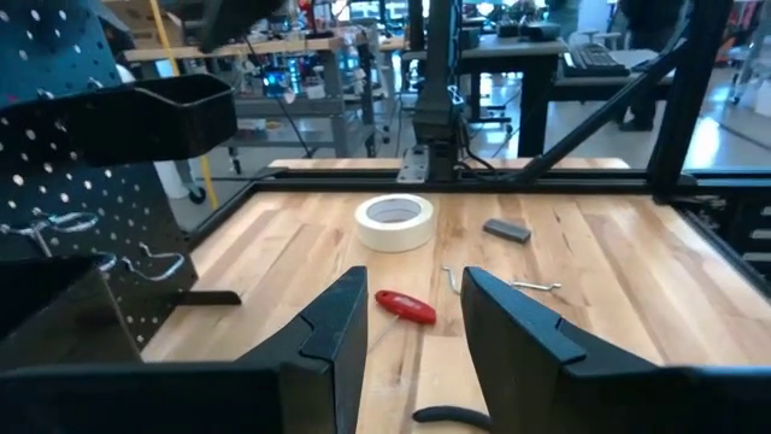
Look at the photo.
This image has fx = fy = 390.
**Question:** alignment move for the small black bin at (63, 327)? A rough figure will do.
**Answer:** left by 18 centimeters / down by 6 centimeters

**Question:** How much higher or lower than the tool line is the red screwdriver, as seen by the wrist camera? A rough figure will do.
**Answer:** down by 18 centimeters

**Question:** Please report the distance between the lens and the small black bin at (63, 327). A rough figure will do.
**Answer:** ~20 centimeters

